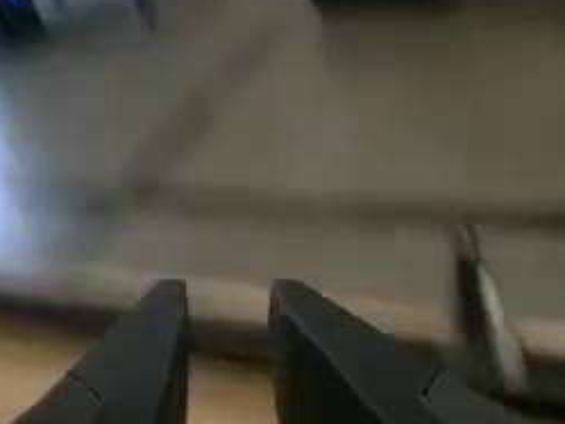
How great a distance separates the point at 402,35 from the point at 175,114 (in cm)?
81.4

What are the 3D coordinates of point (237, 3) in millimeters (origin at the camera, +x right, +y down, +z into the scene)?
(-186, -829, 2945)

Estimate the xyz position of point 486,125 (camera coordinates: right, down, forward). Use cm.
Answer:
(52.0, -22.5, 202.1)

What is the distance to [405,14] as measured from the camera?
268.4 cm

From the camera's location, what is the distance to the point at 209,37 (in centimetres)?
275.0

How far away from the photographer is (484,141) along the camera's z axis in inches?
77.47

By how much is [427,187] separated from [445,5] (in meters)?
1.02

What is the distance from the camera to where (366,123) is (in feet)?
7.13

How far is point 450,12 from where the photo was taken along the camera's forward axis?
8.541 ft

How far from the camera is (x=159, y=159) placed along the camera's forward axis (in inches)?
88.89

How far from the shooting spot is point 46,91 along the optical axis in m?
2.77

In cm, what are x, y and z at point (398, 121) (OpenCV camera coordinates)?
(31.3, -25.4, 214.0)

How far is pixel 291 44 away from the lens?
107.51 inches

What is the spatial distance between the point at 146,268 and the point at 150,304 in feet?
5.73

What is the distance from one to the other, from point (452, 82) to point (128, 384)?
7.412 ft

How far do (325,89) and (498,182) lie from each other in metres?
0.77

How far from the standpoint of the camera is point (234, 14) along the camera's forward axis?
2.87 m

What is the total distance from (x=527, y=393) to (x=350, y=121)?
6.434 ft
